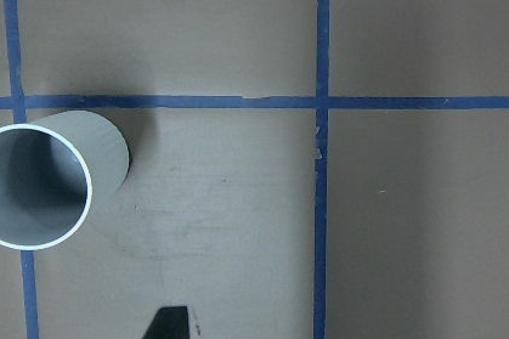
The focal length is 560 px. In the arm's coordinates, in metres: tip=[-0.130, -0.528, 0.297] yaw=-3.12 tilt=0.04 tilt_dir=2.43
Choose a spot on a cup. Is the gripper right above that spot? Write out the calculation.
Cup: pixel (35, 176)
Going straight down, the gripper lands at: (317, 140)
Error right in the picture ≈ -0.222 m
Error up in the picture ≈ -0.023 m
Picture right, in the arm's axes = (cos(yaw), sin(yaw)) = (cos(-3.12), sin(-3.12)) = (-1.000, -0.022)
Picture up, in the arm's axes = (-sin(yaw), cos(yaw)) = (0.022, -1.000)
Move = error right × picture right + error up × picture up = -0.222 × (-1.000, -0.022) + (-0.023) × (0.022, -1.000) = (0.221, 0.028) m
Goal = tip + move = (-0.130, -0.528) + (0.221, 0.028) = (0.091, -0.500) m
Distance to move = √(0.221² + 0.028²) = 0.223 m
Lined up (within 0.02 m)? 0.223 ≥ 0.02, so no
